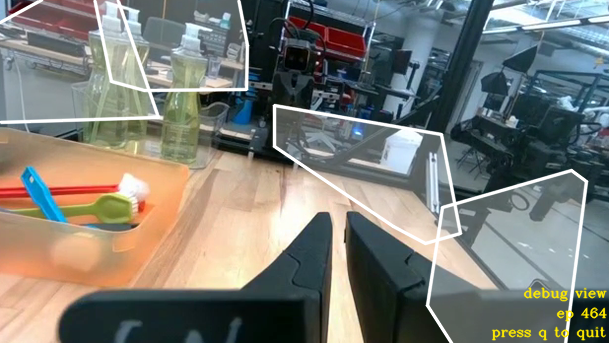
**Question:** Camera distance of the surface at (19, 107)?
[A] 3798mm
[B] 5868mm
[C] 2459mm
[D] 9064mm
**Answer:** [C] 2459mm

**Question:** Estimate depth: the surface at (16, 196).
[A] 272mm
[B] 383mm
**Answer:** [B] 383mm

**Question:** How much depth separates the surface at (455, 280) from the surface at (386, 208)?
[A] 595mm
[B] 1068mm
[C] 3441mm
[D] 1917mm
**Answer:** [A] 595mm

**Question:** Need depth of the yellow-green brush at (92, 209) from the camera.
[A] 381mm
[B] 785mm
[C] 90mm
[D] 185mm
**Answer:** [A] 381mm

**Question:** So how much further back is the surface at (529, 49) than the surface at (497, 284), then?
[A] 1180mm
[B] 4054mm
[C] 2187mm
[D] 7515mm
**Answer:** [B] 4054mm

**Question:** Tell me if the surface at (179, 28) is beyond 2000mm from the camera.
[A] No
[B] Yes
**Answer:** [B] Yes

